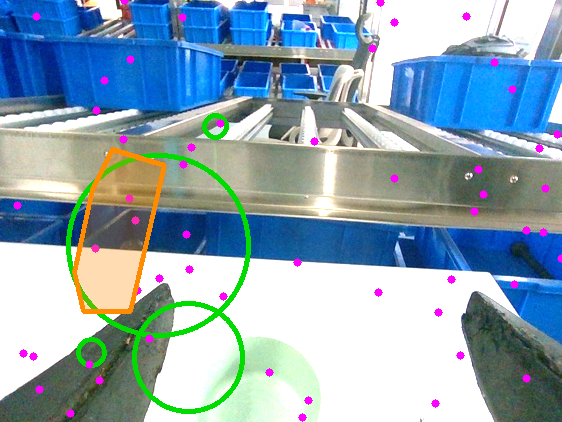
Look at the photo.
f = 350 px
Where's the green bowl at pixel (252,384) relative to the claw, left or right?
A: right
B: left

B

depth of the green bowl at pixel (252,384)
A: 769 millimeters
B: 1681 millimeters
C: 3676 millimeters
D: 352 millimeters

D

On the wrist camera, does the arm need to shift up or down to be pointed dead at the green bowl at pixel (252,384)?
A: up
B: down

B

